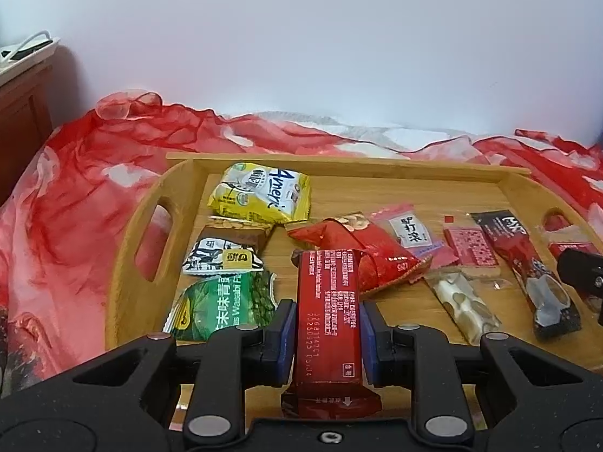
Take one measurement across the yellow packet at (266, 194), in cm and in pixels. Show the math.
True size ~ 7.8 cm
Edges: (217, 186), (309, 202)
Size in pixels = sqrt((309 - 217)**2 + (202 - 186)**2) = 93 px
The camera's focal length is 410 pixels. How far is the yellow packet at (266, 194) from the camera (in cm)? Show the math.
Distance from the camera = focal length * true size / size in pixels = 410 * 7.8 / 93 = 34.4 cm
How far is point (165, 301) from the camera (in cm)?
24.2
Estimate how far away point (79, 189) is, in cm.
36.0
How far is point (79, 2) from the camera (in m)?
0.460
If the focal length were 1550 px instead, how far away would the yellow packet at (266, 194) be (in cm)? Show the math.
Distance from the camera = focal length * true size / size in pixels = 1550 * 7.8 / 93 = 130.0 cm
